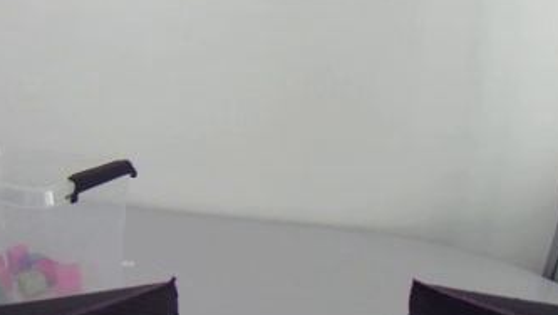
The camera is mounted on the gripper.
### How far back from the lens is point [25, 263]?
311 mm

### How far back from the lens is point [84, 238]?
377 mm

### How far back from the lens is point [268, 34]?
747 mm

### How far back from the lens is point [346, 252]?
668 mm

